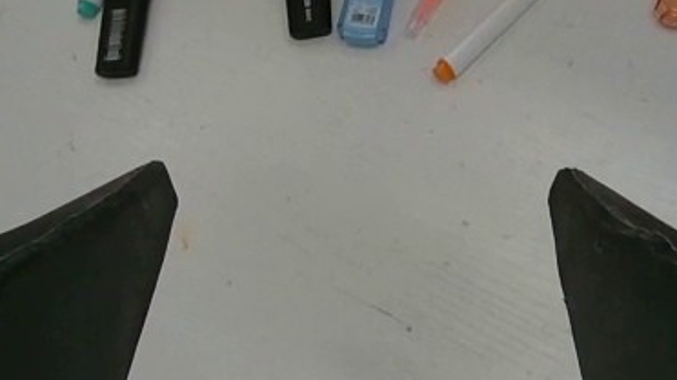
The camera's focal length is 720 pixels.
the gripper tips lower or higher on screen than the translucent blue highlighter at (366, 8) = lower
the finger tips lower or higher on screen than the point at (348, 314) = higher
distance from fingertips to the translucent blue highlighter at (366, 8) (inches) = 10
